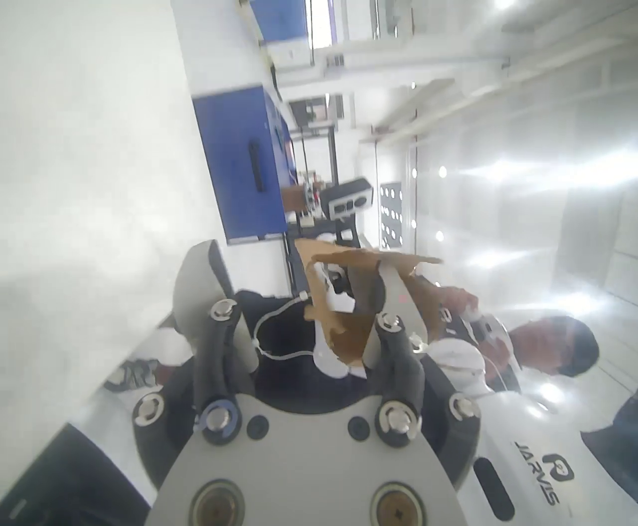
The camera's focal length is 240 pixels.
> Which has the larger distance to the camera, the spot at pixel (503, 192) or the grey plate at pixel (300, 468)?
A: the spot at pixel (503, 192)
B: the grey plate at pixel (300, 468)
A
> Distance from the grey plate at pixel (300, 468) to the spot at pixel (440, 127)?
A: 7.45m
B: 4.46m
A
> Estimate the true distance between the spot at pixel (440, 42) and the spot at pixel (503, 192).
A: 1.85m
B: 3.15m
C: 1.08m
B
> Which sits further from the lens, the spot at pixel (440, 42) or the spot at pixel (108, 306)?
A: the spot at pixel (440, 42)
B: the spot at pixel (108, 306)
A
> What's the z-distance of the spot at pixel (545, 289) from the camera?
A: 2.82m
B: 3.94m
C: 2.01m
B
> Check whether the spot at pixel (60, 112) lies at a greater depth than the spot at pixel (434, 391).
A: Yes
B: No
A
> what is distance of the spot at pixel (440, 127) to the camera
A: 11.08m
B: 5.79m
B
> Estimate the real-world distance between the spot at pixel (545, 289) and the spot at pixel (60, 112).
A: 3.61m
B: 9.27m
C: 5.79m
C
